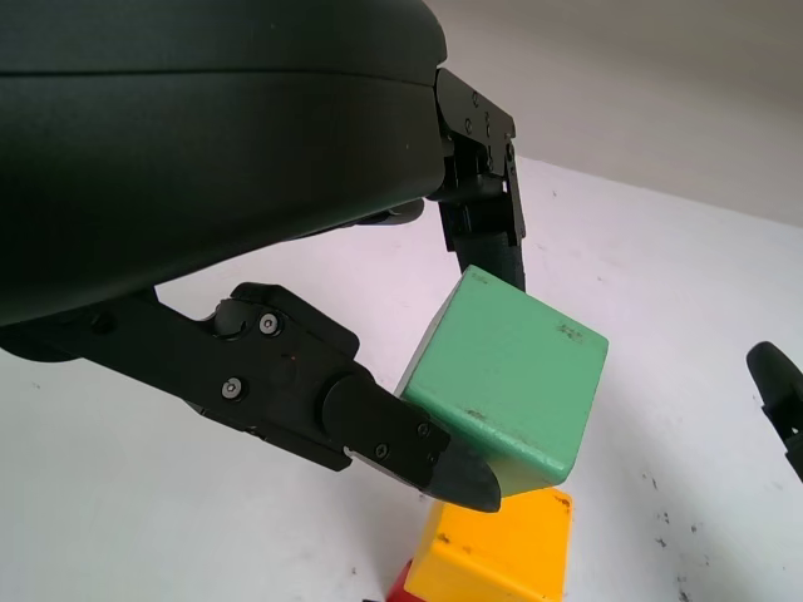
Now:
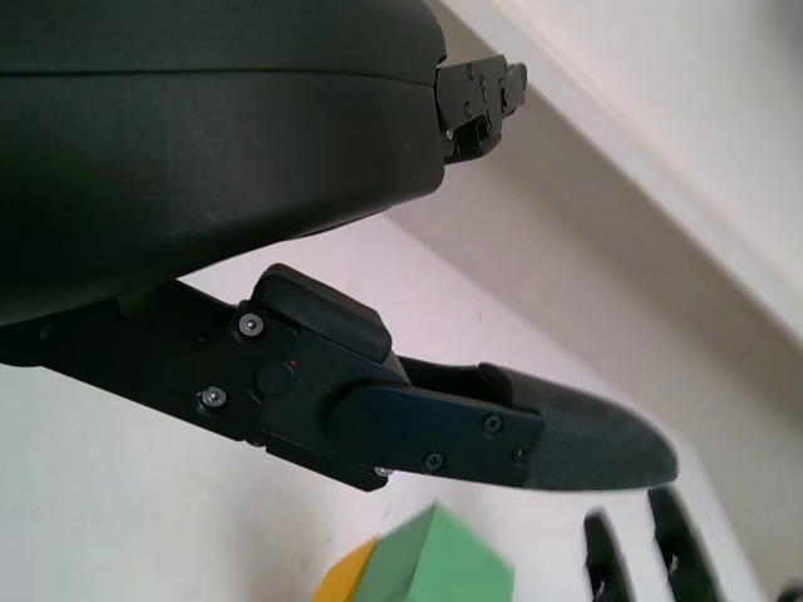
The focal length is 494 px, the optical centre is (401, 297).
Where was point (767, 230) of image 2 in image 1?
out of view
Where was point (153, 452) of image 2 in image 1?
[236, 446]
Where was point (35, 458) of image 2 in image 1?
[124, 479]
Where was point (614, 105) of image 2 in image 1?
out of view
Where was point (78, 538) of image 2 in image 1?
[180, 547]
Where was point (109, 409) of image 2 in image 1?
[184, 415]
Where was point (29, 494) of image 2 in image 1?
[125, 514]
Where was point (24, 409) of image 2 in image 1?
[104, 435]
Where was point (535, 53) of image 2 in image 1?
out of view
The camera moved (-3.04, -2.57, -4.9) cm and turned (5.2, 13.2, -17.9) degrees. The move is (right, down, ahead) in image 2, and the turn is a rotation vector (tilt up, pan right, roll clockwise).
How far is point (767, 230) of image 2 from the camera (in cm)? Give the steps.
Same point in image 1: out of view, so can't triangulate
Estimated depth ≈ 60.5 cm
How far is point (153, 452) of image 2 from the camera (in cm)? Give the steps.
Same point in image 1: (236, 446)
Lens distortion: small
Corrected for the turn = (236, 446) rotated by (-5.2, -13.2, 17.9) degrees = (36, 431)
Shift in x = 36 - 153 = -117 px
Pixels from centre = 36 - 401 = -365 px
Depth = (focal length * move right - pixels from centre * move ahead) / shift = (494 * (-3.04) - (-365) * (-4.9)) / (-117) = (-1501.76 - 1788.5) / (-117) = -3290.26 / (-117) = 28.1 cm
